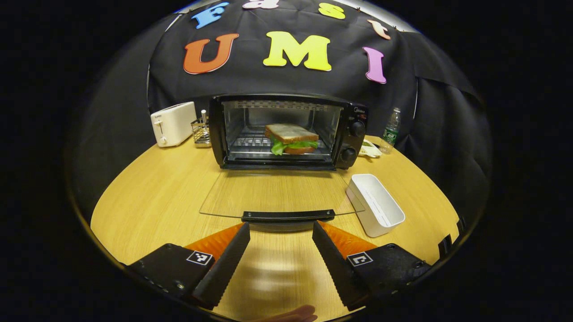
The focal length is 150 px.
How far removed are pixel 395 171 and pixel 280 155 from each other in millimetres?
368

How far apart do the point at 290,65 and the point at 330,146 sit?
1.683ft

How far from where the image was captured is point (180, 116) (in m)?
0.394

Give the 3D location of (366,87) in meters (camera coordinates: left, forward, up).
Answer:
(-0.444, 0.566, 0.468)

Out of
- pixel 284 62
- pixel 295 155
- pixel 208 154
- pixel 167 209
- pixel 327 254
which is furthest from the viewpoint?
pixel 284 62

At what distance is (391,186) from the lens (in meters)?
0.295

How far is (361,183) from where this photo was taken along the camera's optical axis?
283 millimetres

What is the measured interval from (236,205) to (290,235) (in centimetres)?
11.3

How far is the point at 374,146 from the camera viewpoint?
1.511 feet

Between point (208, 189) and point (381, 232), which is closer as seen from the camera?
point (381, 232)

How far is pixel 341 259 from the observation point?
0.068 m

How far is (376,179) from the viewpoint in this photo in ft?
0.853

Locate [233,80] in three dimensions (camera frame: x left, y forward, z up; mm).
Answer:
(238, 525, 443)

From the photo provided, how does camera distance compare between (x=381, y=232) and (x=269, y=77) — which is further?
(x=269, y=77)

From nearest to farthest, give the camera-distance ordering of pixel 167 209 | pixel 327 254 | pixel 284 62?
pixel 327 254 → pixel 167 209 → pixel 284 62

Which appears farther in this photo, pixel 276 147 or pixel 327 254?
pixel 276 147

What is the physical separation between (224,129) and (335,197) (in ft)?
0.917

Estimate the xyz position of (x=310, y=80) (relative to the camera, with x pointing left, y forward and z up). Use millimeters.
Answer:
(-123, 557, 445)

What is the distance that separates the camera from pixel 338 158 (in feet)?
1.025

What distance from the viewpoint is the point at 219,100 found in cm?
22.3

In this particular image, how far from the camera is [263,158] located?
32.6 cm

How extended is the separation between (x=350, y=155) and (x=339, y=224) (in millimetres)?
171

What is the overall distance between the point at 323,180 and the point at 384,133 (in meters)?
0.361
